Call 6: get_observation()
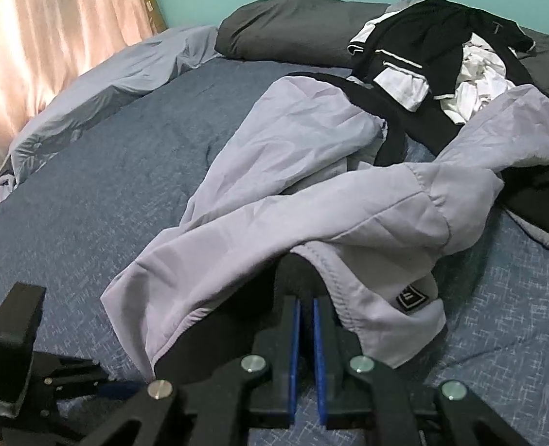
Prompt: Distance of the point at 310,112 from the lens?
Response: 39.6 centimetres

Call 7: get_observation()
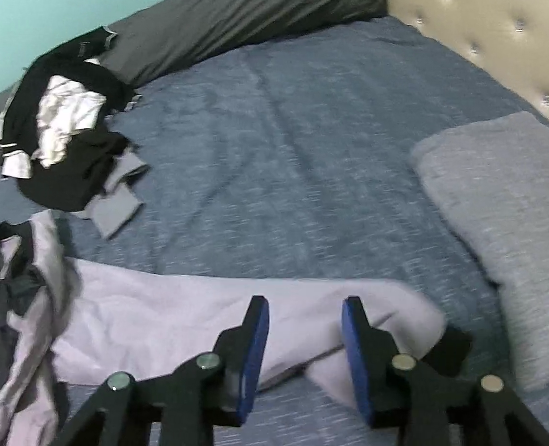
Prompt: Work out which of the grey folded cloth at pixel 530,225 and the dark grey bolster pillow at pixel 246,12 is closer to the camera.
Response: the grey folded cloth

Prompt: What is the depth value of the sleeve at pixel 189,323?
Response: 26.9 centimetres

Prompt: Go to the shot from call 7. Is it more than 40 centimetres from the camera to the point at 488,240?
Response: no

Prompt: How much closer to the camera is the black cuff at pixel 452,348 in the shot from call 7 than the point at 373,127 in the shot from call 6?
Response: 21.3 centimetres

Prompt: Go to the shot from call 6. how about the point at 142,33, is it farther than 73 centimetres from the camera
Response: yes

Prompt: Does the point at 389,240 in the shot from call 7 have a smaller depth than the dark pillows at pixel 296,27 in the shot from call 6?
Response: yes

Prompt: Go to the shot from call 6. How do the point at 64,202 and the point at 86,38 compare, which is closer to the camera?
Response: the point at 64,202

